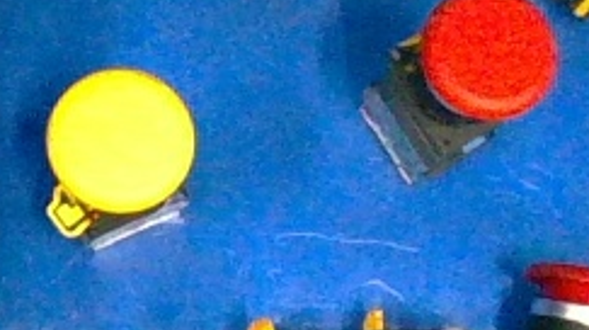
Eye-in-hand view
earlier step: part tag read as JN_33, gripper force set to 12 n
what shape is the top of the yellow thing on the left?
it's round, like a flat disc.
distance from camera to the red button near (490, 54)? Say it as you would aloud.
twenty-six centimetres
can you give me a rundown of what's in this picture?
the camera looks down at a scuffed blue surface with a few push buttons on it. a yellow one is on the left, a red one is at the upper right, and another red-topped one is partly cut off at the lower right. a few small yellow-orange bits also poke in at the edges.
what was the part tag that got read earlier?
JN_33
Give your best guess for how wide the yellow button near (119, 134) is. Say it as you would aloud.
four centimetres
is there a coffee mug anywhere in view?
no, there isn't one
